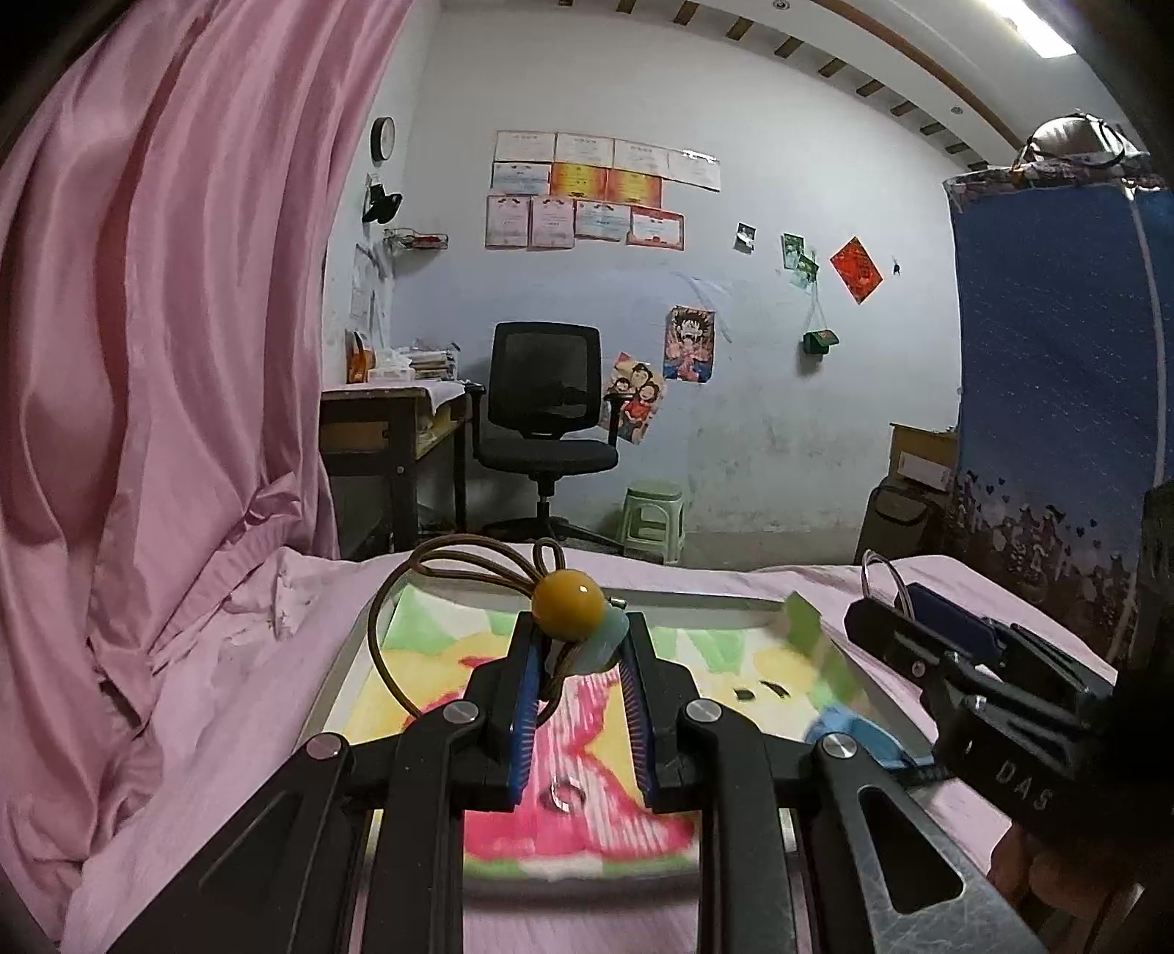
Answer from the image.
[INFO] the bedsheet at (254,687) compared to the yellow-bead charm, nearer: the yellow-bead charm
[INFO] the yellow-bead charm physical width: 2 cm
